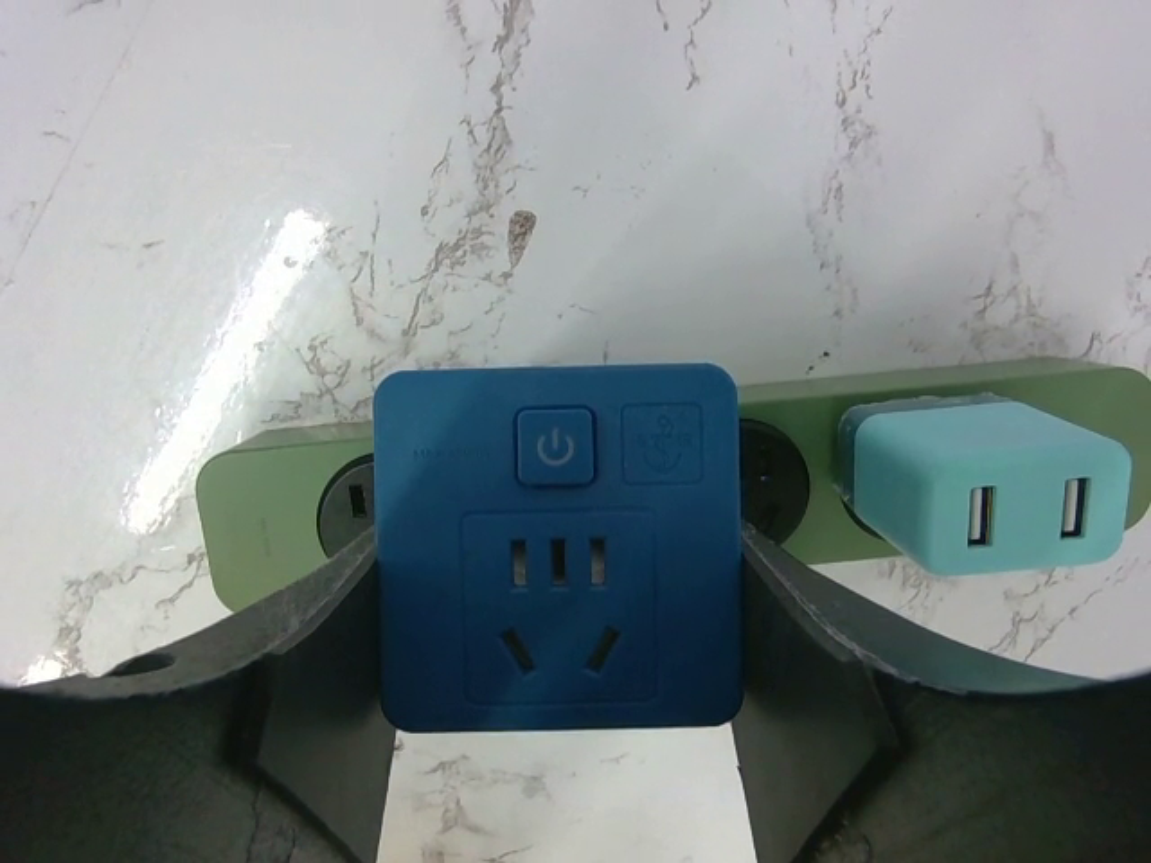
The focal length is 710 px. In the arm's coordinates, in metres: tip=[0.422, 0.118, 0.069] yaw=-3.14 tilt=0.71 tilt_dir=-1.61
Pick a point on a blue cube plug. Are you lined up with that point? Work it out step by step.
Blue cube plug: at (558, 504)
Where the gripper would land, going straight down: (563, 531)
Offset right in the picture ≈ -0.002 m
Offset up in the picture ≈ 0.014 m
Picture right, in the arm's axes = (cos(yaw), sin(yaw)) = (cos(-3.14), sin(-3.14)) = (-1.000, -0.002)
Picture up, in the arm's axes = (-sin(yaw), cos(yaw)) = (0.002, -1.000)
Move = offset right × picture right + offset up × picture up = -0.002 × (-1.000, -0.002) + 0.014 × (0.002, -1.000) = (0.002, -0.014) m
New position = tip + move = (0.422, 0.118) + (0.002, -0.014) = (0.424, 0.104) m
Distance to move = √(0.002² + (-0.014)²) = 0.014 m
Lined up (within 0.02 m)? 0.014 < 0.02, so yes
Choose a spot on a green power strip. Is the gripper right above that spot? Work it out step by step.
Green power strip: at (261, 489)
Where the gripper would land, going straight down: (563, 531)
Offset right in the picture ≈ -0.076 m
Offset up in the picture ≈ 0.002 m
Picture right, in the arm's axes = (cos(yaw), sin(yaw)) = (cos(-3.14), sin(-3.14)) = (-1.000, -0.002)
Picture up, in the arm's axes = (-sin(yaw), cos(yaw)) = (0.002, -1.000)
Move = offset right × picture right + offset up × picture up = -0.076 × (-1.000, -0.002) + 0.002 × (0.002, -1.000) = (0.076, -0.002) m
New position = tip + move = (0.422, 0.118) + (0.076, -0.002) = (0.498, 0.116) m
Distance to move = √(0.076² + (-0.002)²) = 0.076 m
Lined up (within 0.02 m)? 0.076 ≥ 0.02, so no
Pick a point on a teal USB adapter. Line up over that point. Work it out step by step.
Teal USB adapter: at (984, 484)
Where the gripper would land, going straight down: (563, 531)
Offset right in the picture ≈ 0.079 m
Offset up in the picture ≈ 0.013 m
Picture right, in the arm's axes = (cos(yaw), sin(yaw)) = (cos(-3.14), sin(-3.14)) = (-1.000, -0.002)
Picture up, in the arm's axes = (-sin(yaw), cos(yaw)) = (0.002, -1.000)
Move = offset right × picture right + offset up × picture up = 0.079 × (-1.000, -0.002) + 0.013 × (0.002, -1.000) = (-0.079, -0.013) m
New position = tip + move = (0.422, 0.118) + (-0.079, -0.013) = (0.343, 0.105) m
Distance to move = √((-0.079)² + (-0.013)²) = 0.080 m
Lined up before the move (within 0.02 m)? 0.080 ≥ 0.02, so no
